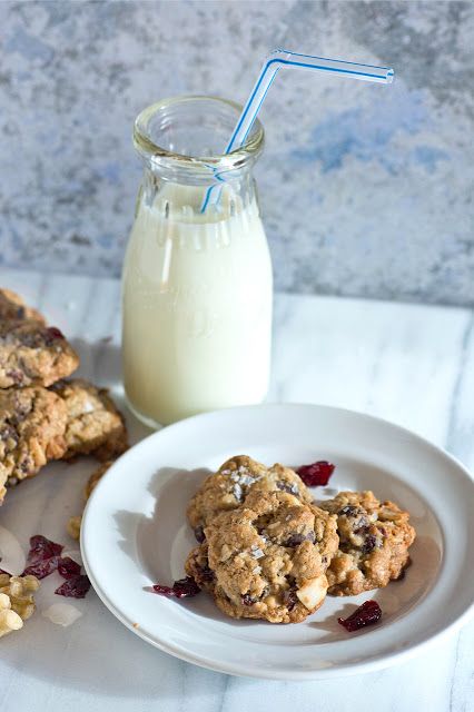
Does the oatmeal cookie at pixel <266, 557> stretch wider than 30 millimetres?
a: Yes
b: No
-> a
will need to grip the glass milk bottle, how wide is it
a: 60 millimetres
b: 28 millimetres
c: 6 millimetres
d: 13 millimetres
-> a
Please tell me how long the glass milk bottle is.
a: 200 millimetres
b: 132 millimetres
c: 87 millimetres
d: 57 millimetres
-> b
